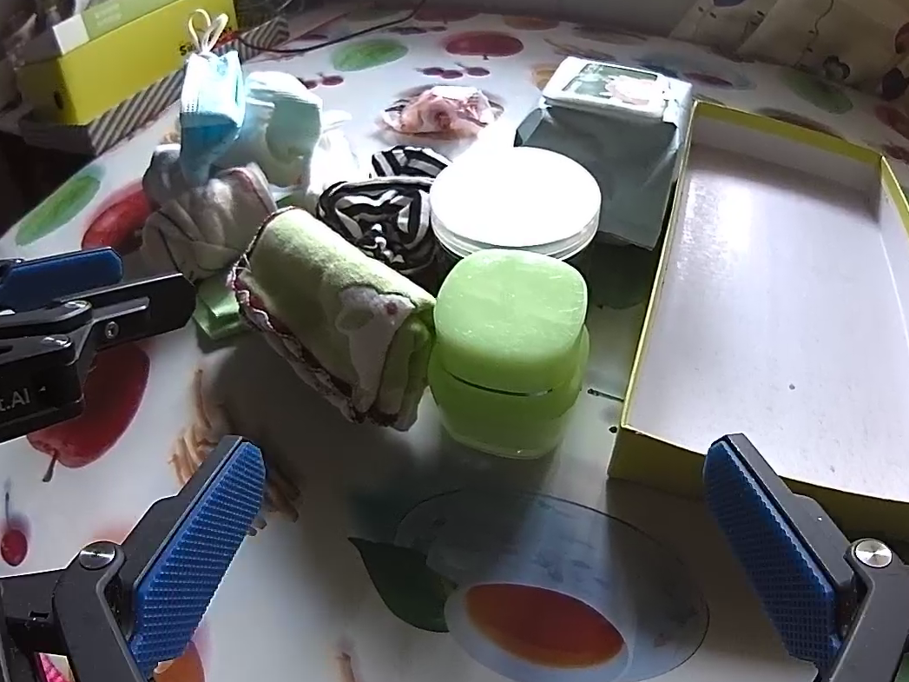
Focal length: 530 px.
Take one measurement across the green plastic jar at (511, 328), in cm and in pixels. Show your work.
Actual span: about 7.3 cm
Endpoints: (500, 455), (518, 251)
Span in the image = sqrt((518 - 500)^2 + (455 - 251)^2) = 205 px
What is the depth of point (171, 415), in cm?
20.7
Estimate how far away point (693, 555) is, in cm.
16.0
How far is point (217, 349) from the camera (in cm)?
23.5
